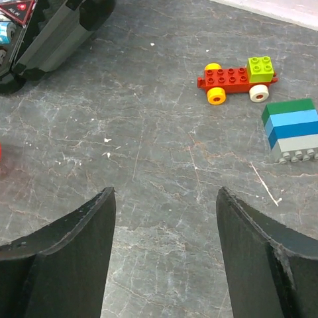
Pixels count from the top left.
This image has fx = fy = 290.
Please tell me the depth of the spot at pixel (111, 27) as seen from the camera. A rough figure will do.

~537 mm.

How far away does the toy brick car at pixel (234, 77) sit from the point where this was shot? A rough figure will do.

~419 mm.

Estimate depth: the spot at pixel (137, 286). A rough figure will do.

~337 mm.

